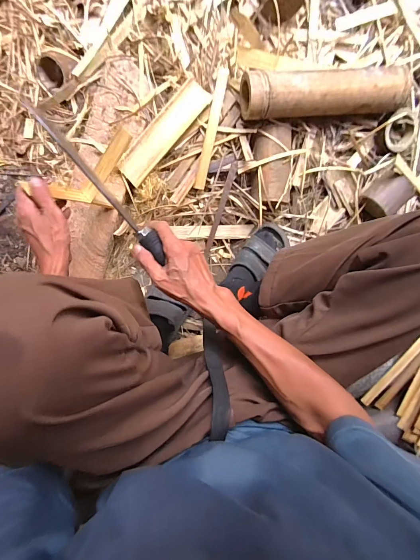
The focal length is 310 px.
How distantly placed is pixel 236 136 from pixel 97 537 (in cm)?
65.0

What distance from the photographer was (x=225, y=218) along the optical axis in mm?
704

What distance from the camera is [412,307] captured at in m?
0.35

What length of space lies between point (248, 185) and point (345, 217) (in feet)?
0.77

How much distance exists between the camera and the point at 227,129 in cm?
62.2

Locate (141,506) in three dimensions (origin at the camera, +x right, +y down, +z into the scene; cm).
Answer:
(-6.0, 19.7, 26.5)

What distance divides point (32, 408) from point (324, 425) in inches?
12.90

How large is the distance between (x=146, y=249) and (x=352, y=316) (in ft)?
0.94

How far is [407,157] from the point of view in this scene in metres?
0.69

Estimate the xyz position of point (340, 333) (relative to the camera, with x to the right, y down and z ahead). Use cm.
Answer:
(17.2, 7.0, 40.2)

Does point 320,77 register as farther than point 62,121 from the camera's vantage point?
No

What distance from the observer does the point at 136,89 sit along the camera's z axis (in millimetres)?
628

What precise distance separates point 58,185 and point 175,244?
0.844 ft

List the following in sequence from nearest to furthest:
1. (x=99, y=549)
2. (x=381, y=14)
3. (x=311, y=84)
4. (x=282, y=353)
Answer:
(x=99, y=549), (x=282, y=353), (x=311, y=84), (x=381, y=14)

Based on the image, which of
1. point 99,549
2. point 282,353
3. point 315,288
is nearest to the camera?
point 99,549

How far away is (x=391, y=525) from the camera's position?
0.22 m

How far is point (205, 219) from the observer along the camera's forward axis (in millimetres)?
700

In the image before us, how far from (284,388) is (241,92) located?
21.75 inches

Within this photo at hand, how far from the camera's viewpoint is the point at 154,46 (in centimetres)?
64.9

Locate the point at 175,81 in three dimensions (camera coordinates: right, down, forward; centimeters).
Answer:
(-7.2, -40.9, 63.0)

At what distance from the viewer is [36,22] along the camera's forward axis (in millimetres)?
655

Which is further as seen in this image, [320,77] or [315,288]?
[320,77]

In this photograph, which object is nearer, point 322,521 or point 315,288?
point 322,521
